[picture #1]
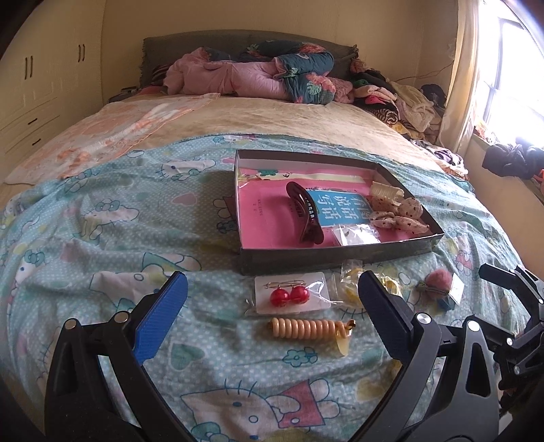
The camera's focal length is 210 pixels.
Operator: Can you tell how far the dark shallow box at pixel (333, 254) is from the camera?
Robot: Looks like 204 millimetres.
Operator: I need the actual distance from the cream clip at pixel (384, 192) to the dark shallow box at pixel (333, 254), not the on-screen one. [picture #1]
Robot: roughly 187 millimetres
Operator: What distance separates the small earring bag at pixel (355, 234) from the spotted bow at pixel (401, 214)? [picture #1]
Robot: Somewhere around 115 millimetres.
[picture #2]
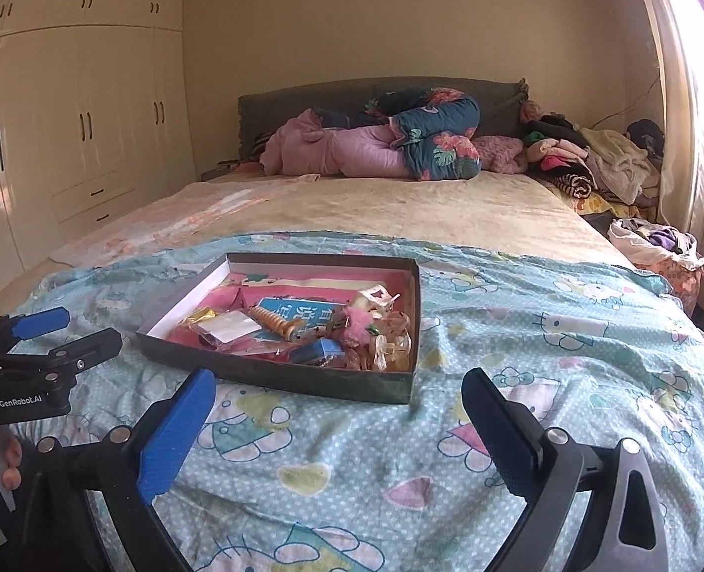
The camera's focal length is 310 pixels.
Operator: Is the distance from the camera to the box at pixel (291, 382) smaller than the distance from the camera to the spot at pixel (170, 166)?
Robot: Yes
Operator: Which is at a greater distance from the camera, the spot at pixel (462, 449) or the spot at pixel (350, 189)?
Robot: Looks like the spot at pixel (350, 189).
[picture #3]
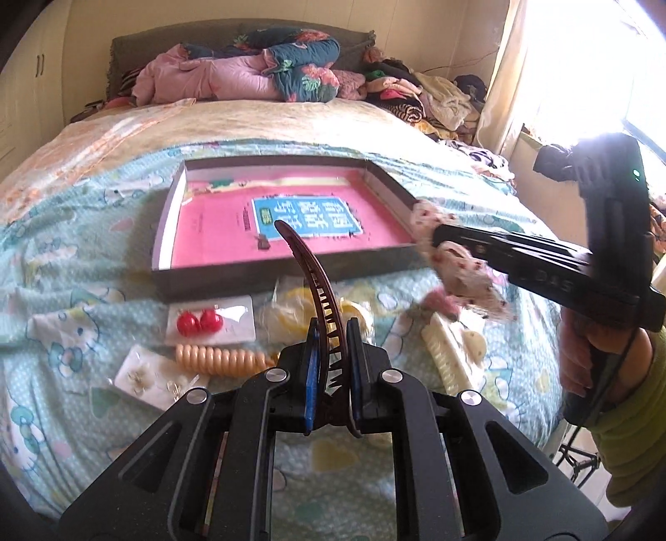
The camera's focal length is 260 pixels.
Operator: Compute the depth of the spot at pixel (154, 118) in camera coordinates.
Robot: The camera is 654 millimetres from the spot at pixel (154, 118).
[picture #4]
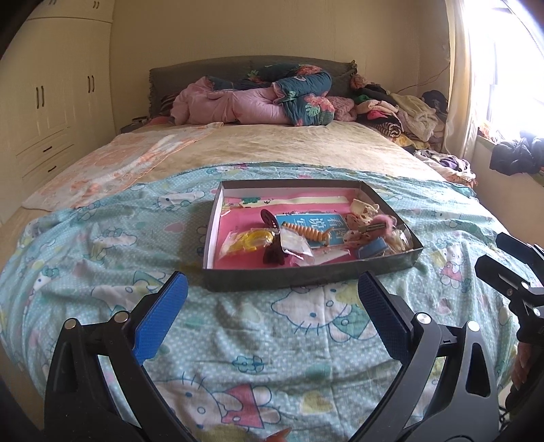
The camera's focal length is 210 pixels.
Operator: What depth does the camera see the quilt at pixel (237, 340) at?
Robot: It's about 182 millimetres away.
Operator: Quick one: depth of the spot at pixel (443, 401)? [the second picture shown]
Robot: The camera is 240 millimetres from the spot at pixel (443, 401).
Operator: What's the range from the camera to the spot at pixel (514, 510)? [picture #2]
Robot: 144 millimetres from the camera.
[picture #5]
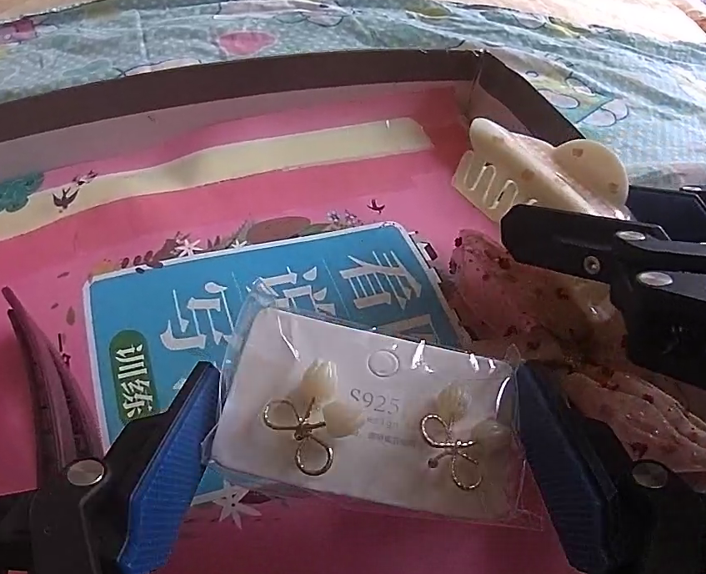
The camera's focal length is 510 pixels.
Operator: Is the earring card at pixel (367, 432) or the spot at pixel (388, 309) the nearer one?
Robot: The earring card at pixel (367, 432) is the nearer one.
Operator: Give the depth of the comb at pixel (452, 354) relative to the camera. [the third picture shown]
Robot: I'd say 175 millimetres.
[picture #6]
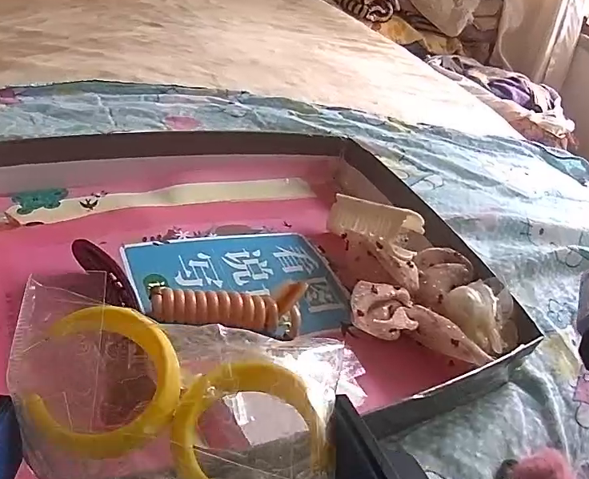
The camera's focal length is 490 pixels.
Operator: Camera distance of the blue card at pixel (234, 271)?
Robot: Around 278 millimetres.
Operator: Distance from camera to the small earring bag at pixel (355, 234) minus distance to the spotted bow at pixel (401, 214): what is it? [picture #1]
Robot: About -41 millimetres.
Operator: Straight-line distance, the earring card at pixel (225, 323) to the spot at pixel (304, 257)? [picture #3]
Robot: Around 93 millimetres.
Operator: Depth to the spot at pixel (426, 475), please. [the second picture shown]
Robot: Roughly 187 millimetres from the viewpoint.
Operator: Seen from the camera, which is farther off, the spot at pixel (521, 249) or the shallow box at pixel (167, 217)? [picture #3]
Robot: The more distant is the shallow box at pixel (167, 217).
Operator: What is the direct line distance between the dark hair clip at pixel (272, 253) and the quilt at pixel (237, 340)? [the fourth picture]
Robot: Straight line: 116 millimetres.
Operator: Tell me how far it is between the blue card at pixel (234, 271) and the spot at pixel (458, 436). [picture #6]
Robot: approx 153 millimetres
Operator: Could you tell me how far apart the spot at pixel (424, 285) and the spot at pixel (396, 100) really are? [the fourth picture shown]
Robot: roughly 2020 millimetres
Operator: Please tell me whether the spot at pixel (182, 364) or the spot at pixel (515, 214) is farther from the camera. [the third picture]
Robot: Farther: the spot at pixel (515, 214)
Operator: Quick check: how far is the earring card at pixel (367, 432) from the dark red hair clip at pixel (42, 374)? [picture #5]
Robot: ~83 millimetres
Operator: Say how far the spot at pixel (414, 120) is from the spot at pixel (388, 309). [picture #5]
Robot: Just about 118 millimetres.
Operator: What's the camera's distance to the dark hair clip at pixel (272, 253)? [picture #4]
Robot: Somewhere near 262 millimetres.
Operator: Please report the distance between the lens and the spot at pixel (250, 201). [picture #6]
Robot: 345 millimetres or so.
